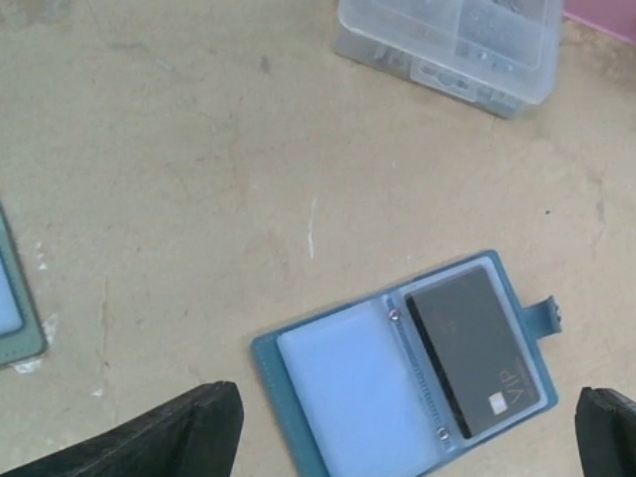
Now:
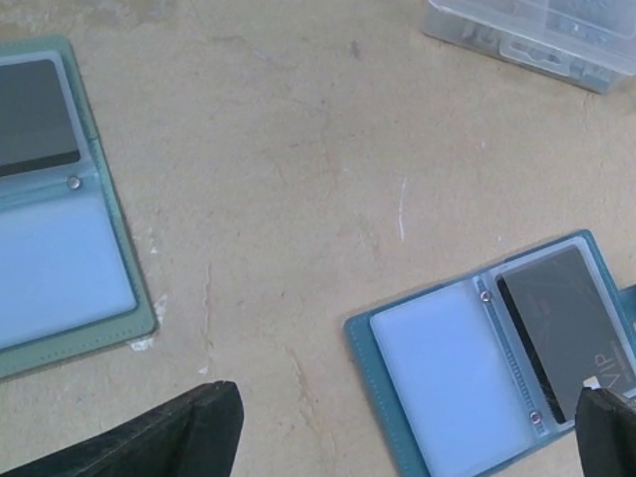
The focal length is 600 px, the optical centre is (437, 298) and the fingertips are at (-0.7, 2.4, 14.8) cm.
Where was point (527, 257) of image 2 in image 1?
[435, 276]
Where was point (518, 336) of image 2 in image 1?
[427, 353]
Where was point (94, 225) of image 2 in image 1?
out of view
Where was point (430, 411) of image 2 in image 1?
[338, 429]
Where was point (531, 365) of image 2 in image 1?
[439, 382]
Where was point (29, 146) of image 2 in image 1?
out of view
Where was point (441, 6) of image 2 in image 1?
[352, 27]
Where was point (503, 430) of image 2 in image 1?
[411, 446]
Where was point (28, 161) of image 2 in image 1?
out of view
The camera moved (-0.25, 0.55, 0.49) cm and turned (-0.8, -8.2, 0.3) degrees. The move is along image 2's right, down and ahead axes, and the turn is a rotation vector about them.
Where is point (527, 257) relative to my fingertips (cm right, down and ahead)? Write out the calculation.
In image 1: (435, 276)
Lens distortion: small
Without the rotation = (435, 276) rotated by (0.8, 8.2, -0.3) degrees = (521, 267)
Parallax in y = 267 - 257 = 10 px
Pixels from centre = 267 - 298 = -31 px
Depth = (focal length · move down - pixels from centre · move ahead) / parallax = (600 · 0.55 - (-31) · 0.49) / 10 = (330 - (-15.19)) / 10 = 345.19 / 10 = 34.5 cm
Right of the camera = (x - centre x) · depth / focal length = (527 - 437) · 34.5 / 600 = 5.2 cm
Down from the camera = (y - centre y) · depth / focal length = (257 - 298) · 34.5 / 600 = -2.4 cm
Offset = (right, down, depth) - fingertips = (5.2, -2.4, 34.5) - (-0.7, 2.4, 14.8) = (5.9, -4.8, 19.7) cm
If I closed now, would that point be between the fingertips? no
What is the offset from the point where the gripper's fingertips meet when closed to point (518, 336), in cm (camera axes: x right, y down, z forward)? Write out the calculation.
In image 1: (427, 353)
Lens distortion: small
Without the rotation = (427, 353) rotated by (0.8, 8.2, -0.3) degrees = (514, 345)
Parallax in y = 345 - 336 = 9 px, too small to triangulate
Depth by eye ≈ 32.7 cm
Right of the camera = (x - centre x) · depth / focal length = (518 - 437) · 32.7 / 600 = 4.4 cm
Down from the camera = (y - centre y) · depth / focal length = (336 - 298) · 32.7 / 600 = 2.1 cm
Offset = (right, down, depth) - fingertips = (4.4, 2.1, 32.7) - (-0.7, 2.4, 14.8) = (5.1, -0.3, 17.9) cm
If I closed now, would that point be between the fingertips? no
